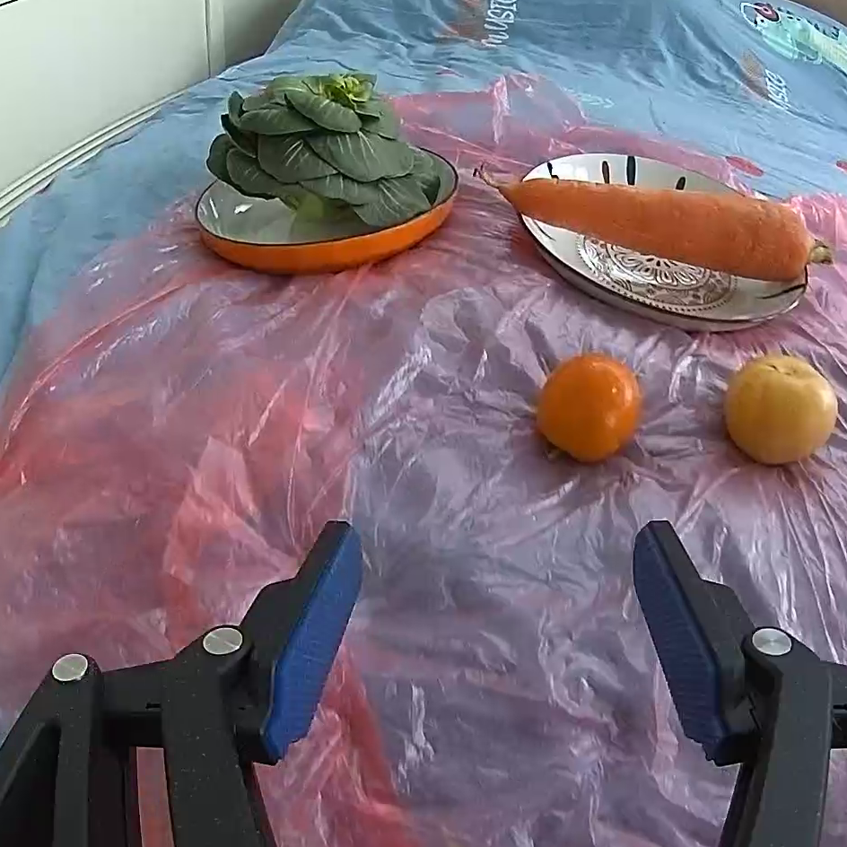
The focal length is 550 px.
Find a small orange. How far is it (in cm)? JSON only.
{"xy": [587, 414], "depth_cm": 20.0}
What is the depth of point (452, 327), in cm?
24.7
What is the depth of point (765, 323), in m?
0.283
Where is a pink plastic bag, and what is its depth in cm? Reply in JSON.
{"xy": [497, 779], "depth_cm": 12.1}
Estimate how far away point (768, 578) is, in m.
0.171
